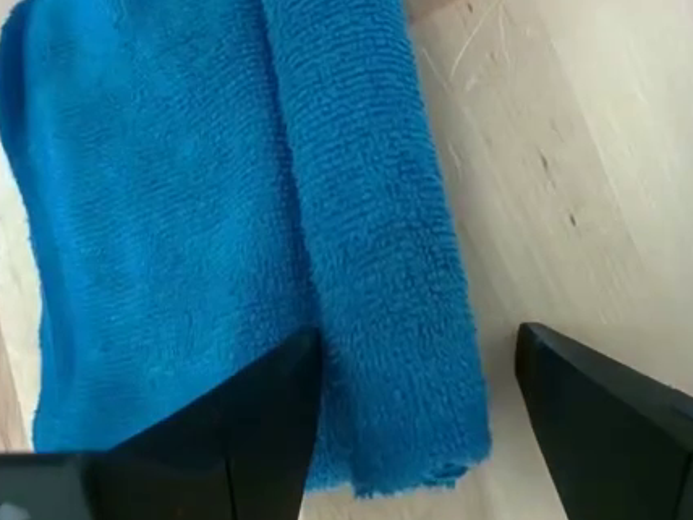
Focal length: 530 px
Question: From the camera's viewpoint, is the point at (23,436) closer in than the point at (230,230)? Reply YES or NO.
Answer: NO

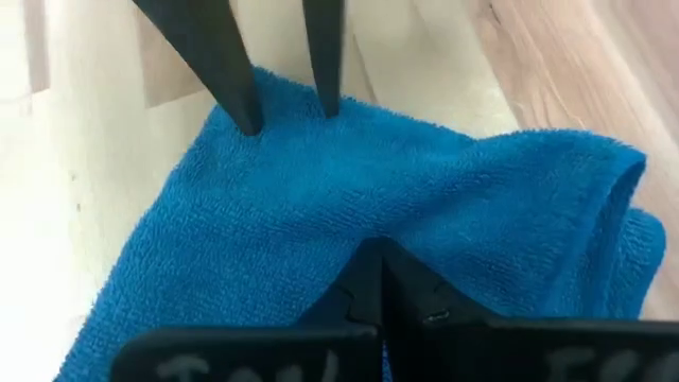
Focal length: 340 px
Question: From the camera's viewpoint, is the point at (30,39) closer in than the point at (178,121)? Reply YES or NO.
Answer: NO

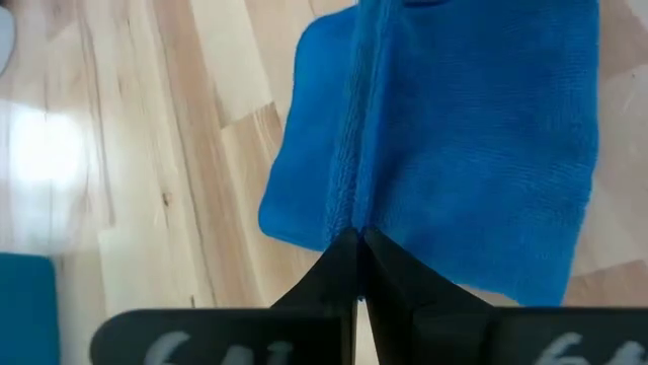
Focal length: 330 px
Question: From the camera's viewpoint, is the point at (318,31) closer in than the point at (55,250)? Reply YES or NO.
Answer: YES

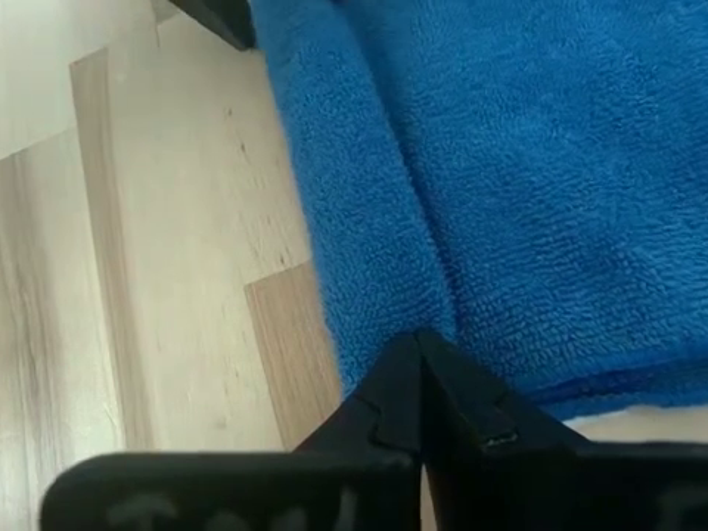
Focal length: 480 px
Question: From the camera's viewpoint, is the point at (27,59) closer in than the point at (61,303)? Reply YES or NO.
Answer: NO

